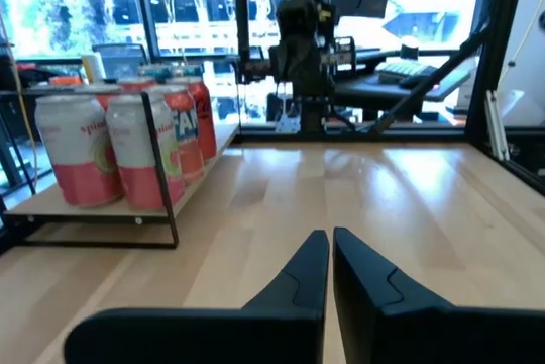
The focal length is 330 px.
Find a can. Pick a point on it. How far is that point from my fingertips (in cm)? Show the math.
Where the fingertips would meet: at (322, 243), depth ≈ 11.0 cm
Can: at (71, 122), depth ≈ 33.4 cm
Forward = object depth − fingertip depth = 33.4 − 11.0 = 22.4 cm
Right of the fingertips ≈ -23.8 cm
Down from the fingertips ≈ -8.4 cm
Total distance = √(forward² + right² + down²) = √(22.4² + (-23.8)² + (-8.4)²) = 33.7 cm
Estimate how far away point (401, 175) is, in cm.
56.3
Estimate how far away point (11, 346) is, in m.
0.263
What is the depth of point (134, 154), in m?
0.334
